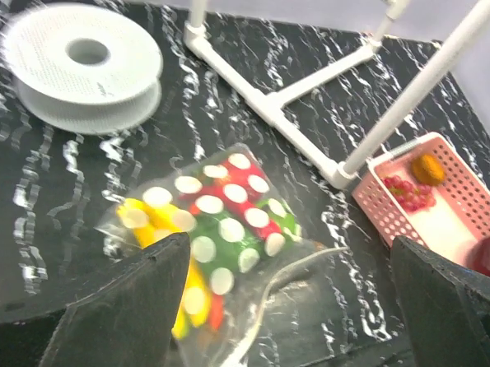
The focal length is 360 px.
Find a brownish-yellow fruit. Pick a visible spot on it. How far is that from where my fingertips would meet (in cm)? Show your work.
Where the fingertips would meet: at (288, 243), depth ≈ 14.9 cm
Brownish-yellow fruit: at (427, 170), depth ≈ 61.7 cm
Forward = object depth - fingertip depth = 61.7 - 14.9 = 46.8 cm
Right of the fingertips ≈ 23.4 cm
Down from the fingertips ≈ -7.0 cm
Total distance = √(forward² + right² + down²) = √(46.8² + 23.4² + (-7.0)²) = 52.8 cm
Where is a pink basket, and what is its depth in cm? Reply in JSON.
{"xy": [469, 217], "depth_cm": 64.0}
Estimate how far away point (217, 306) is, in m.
0.399
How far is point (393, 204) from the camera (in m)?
0.546
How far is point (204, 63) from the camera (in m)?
0.590
